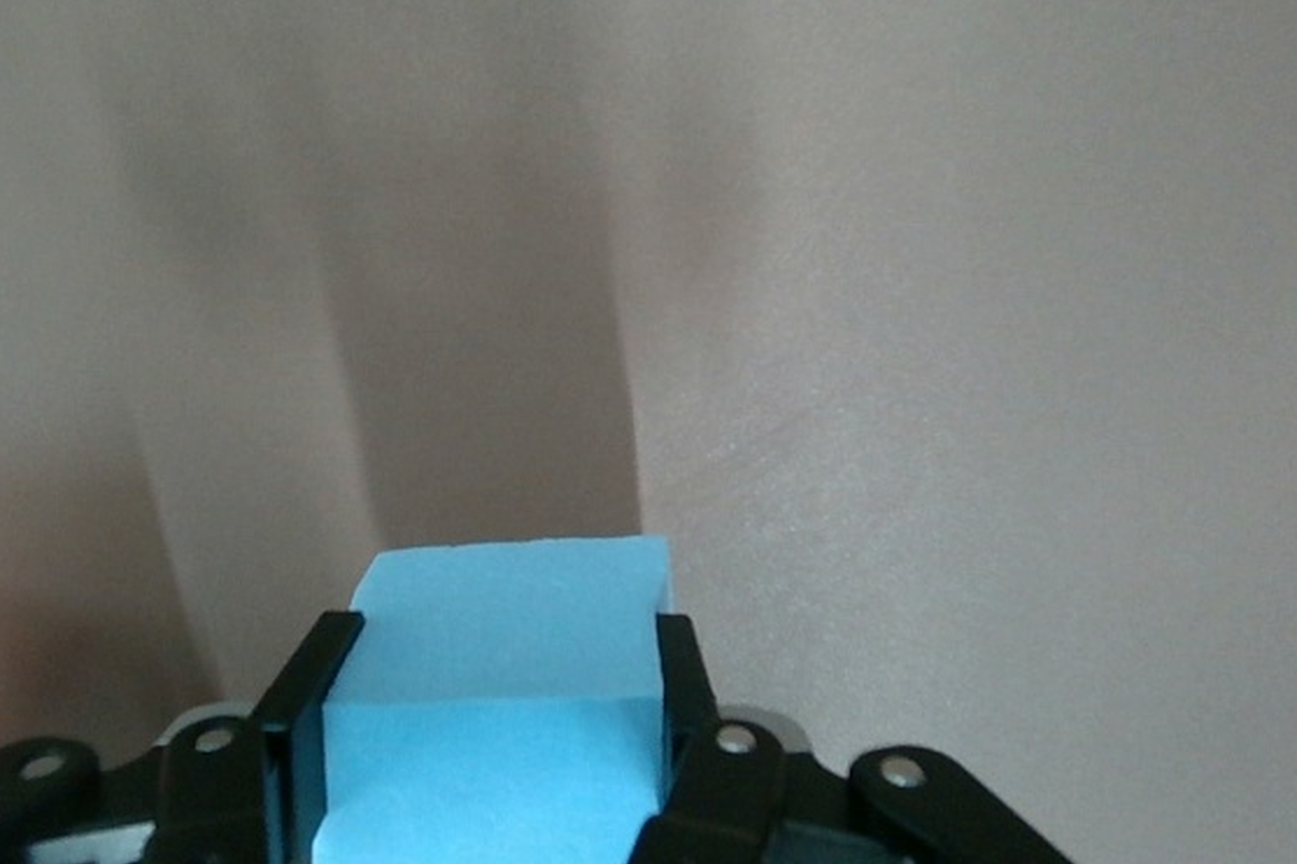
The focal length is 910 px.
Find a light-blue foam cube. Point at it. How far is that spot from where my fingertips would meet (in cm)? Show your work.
Where the fingertips would meet: pixel (502, 693), depth ≈ 16.4 cm
Light-blue foam cube: pixel (497, 704), depth ≈ 12.7 cm
Forward = object depth − fingertip depth = 12.7 − 16.4 = -3.7 cm
Right of the fingertips ≈ 0.2 cm
Down from the fingertips ≈ -1.3 cm
Straight-line distance = √(forward² + right² + down²) = √((-3.7)² + 0.2² + (-1.3)²) = 3.9 cm
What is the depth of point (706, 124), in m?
0.198
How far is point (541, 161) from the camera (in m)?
0.203
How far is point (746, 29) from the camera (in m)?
0.192
